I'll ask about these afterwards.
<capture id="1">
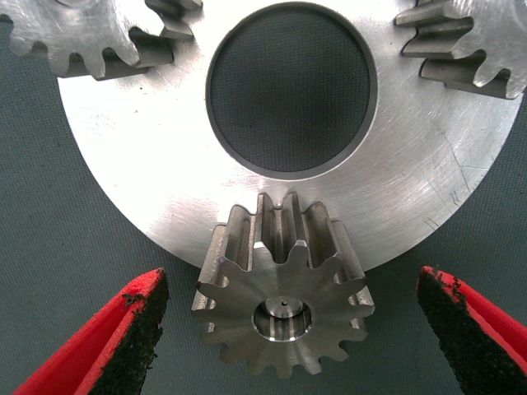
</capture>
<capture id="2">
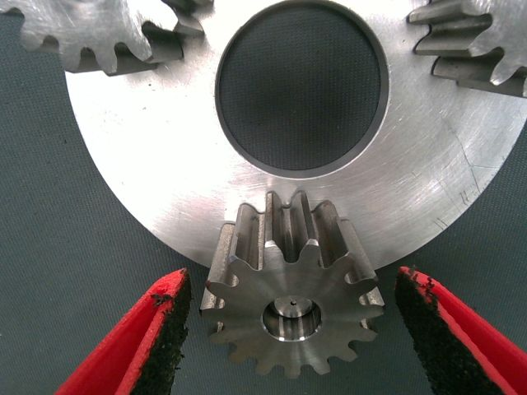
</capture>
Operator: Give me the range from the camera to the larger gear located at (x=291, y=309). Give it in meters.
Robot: Approx. 0.091 m
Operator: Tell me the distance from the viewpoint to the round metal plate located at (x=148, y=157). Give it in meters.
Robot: Approx. 0.098 m
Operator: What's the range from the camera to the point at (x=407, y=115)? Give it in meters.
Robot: Approx. 0.093 m
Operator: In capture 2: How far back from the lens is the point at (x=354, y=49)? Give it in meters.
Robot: Approx. 0.091 m
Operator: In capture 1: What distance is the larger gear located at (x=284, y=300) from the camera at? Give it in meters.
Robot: Approx. 0.091 m
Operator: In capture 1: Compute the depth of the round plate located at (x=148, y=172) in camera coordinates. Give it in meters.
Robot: Approx. 0.101 m
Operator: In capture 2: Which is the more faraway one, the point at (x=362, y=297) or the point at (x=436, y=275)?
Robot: The point at (x=436, y=275)
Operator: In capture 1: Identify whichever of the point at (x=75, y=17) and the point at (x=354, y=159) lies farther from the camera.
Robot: The point at (x=354, y=159)
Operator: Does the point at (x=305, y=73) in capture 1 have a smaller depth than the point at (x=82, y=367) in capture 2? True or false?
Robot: False
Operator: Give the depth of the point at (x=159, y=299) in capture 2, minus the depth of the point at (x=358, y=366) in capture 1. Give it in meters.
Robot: -0.070 m
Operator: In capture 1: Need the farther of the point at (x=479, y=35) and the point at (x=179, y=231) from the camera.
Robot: The point at (x=179, y=231)
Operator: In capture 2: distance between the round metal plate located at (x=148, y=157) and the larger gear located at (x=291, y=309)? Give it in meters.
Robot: Approx. 0.063 m
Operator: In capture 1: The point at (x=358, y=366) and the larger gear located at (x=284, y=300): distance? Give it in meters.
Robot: Approx. 0.087 m
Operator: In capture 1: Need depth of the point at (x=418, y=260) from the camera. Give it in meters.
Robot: Approx. 0.127 m
